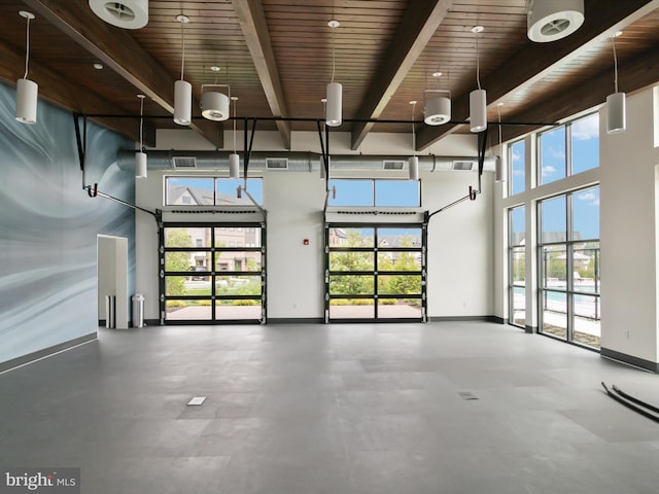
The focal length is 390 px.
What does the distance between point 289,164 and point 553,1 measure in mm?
6905

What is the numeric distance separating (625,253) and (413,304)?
514cm

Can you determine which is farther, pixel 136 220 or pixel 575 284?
pixel 136 220

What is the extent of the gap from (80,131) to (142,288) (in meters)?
4.11

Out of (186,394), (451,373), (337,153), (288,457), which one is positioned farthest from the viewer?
(337,153)

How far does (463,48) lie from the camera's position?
18.1 feet

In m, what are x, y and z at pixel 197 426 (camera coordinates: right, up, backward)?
(-1.32, -1.79, -3.87)

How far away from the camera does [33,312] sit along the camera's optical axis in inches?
257

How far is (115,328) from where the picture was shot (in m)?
9.63

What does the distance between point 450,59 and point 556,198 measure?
4.36 meters

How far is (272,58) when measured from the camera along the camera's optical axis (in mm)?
5547

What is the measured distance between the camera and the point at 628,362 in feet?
20.7

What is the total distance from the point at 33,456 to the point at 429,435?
347 cm

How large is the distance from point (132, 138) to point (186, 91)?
5.76 meters

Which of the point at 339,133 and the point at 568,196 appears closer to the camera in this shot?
the point at 568,196

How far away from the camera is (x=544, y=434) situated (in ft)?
12.2

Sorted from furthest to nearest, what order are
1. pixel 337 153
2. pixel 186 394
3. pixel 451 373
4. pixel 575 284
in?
pixel 337 153
pixel 575 284
pixel 451 373
pixel 186 394

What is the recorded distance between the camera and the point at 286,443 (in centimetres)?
351

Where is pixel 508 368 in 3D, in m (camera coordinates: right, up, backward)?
(2.75, -1.88, -5.98)

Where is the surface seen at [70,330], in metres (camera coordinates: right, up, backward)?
(-4.99, -1.62, -7.48)

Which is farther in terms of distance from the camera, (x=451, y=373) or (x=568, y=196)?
(x=568, y=196)

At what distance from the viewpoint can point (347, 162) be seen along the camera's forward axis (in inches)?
370

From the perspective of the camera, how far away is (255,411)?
427 centimetres
